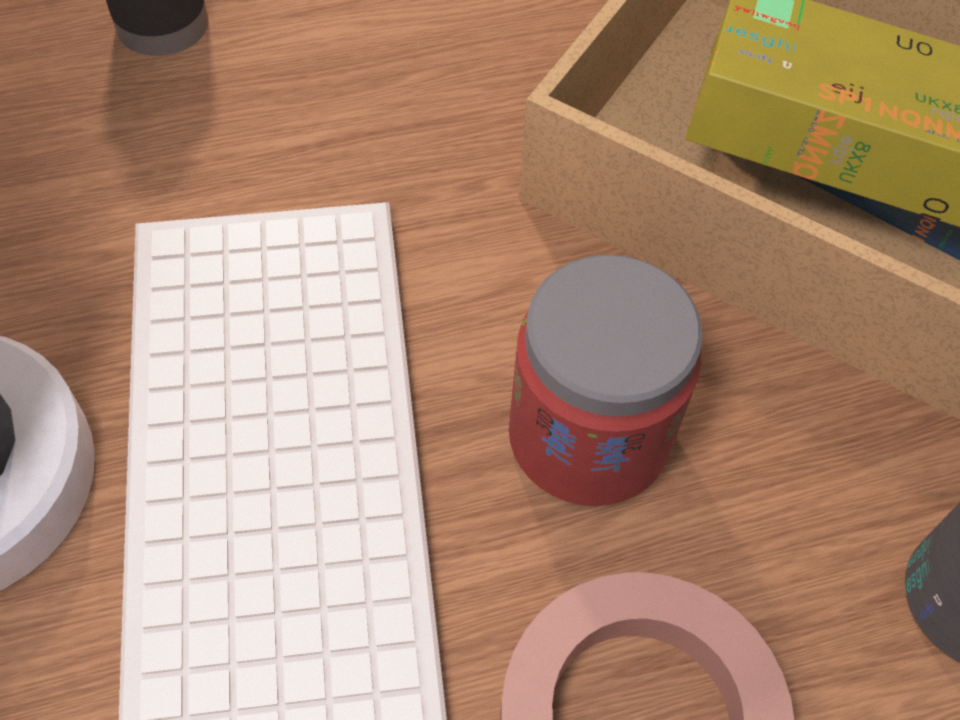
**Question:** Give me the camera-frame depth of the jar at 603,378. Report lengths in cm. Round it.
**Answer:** 44 cm

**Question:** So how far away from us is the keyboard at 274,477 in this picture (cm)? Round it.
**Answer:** 51 cm

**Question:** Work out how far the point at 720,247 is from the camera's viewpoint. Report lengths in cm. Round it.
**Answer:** 55 cm

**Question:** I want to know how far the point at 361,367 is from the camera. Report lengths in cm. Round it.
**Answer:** 53 cm

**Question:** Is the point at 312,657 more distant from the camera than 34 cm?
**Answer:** yep

